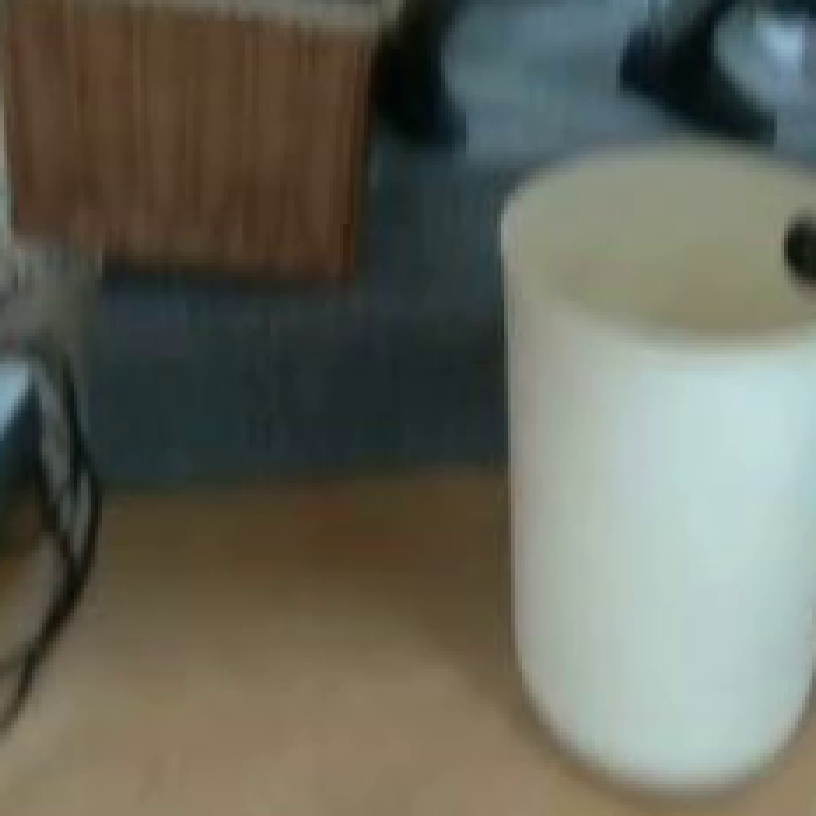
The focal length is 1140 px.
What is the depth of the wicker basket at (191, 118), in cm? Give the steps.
Physical span: about 29.0 cm
Opposite edges: (5, 100), (364, 136)
Span in pixels = sqrt((364 - 5)^2 + (136 - 100)^2) = 361 px
Distance from the camera = focal length * physical span / span in pixels = 1140 * 29.0 / 361 = 91.6 cm
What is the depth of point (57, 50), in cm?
89.0
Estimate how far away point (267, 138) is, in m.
0.919
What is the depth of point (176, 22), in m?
0.885
